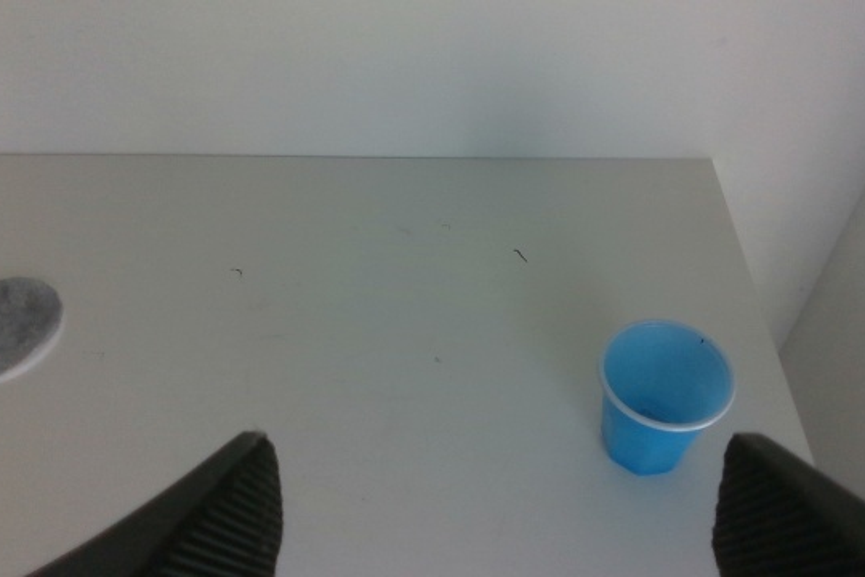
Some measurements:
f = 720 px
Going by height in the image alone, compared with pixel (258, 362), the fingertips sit lower.
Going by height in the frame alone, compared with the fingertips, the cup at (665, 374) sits higher.
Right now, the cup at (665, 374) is 33.3 centimeters from the gripper tips.
